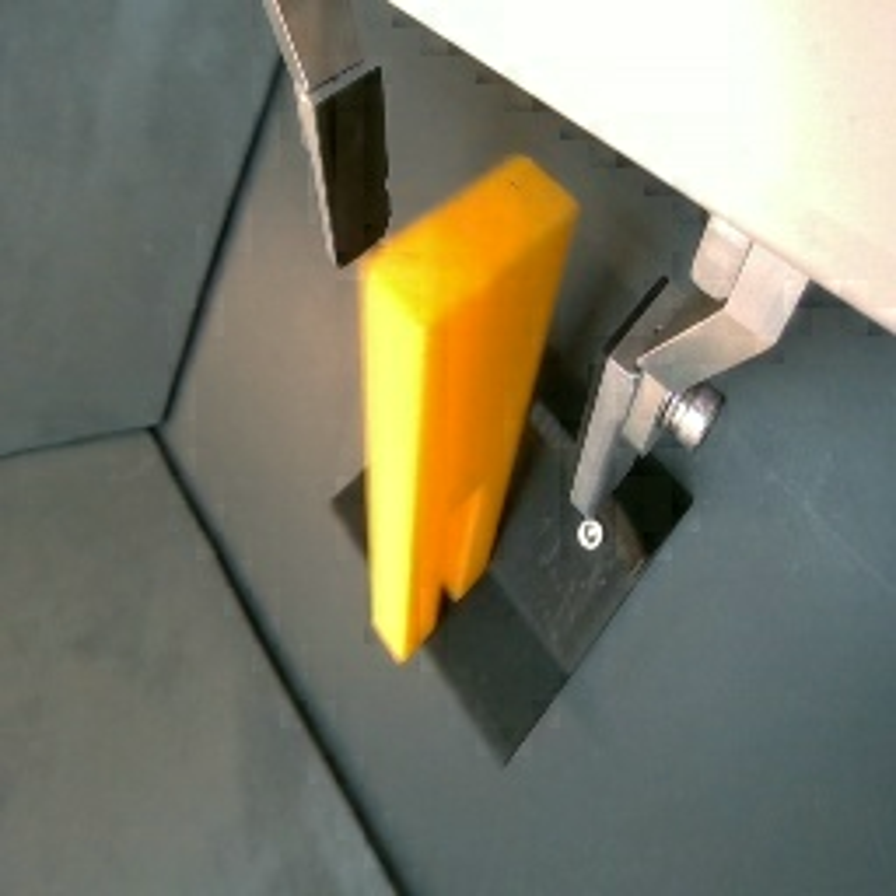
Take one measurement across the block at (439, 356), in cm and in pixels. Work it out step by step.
Actual size ≈ 14.5 cm
Endpoints: (374, 621), (485, 176)
Size in pixels = sqrt((485 - 374)^2 + (621 - 176)^2) = 459 px
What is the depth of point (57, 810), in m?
0.318
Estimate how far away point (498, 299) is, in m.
0.124
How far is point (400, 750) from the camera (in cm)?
29.9
